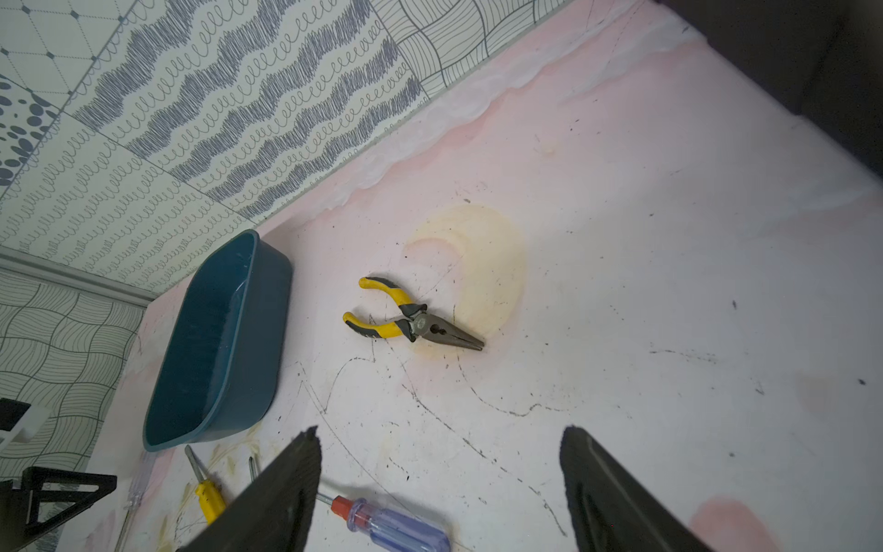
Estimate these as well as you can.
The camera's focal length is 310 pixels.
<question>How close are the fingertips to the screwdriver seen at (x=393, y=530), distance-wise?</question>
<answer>Around 173 millimetres to the screwdriver seen at (x=393, y=530).</answer>
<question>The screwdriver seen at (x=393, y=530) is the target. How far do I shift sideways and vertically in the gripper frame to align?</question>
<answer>You'd move 31 millimetres left and 161 millimetres down.</answer>
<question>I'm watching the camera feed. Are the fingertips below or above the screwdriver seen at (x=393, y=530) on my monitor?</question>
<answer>In the picture, the fingertips are above the screwdriver seen at (x=393, y=530).</answer>
